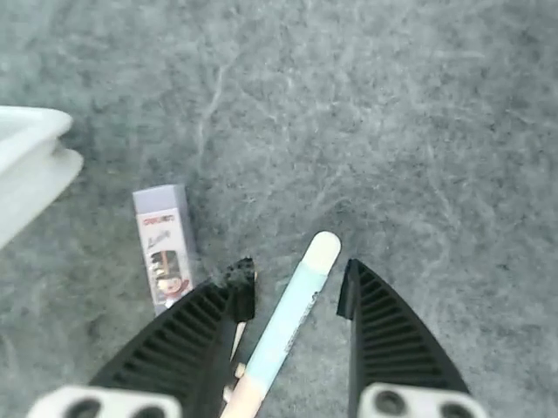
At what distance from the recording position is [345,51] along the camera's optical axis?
0.528 ft

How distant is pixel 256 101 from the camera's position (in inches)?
6.44

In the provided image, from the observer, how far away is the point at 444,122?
0.516ft

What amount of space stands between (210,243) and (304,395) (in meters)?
0.075

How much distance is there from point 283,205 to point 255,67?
59 mm

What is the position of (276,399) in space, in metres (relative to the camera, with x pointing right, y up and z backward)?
(-0.004, -0.079, -0.165)

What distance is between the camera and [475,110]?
15.7cm

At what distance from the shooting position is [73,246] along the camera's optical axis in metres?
0.178

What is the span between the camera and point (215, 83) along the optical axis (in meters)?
0.165

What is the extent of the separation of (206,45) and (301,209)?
79mm

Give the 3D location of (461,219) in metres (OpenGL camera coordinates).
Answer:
(0.069, -0.004, -0.156)

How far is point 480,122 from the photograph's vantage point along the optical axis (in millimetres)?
156

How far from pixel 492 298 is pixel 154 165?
14.9 centimetres

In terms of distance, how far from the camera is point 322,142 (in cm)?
16.1
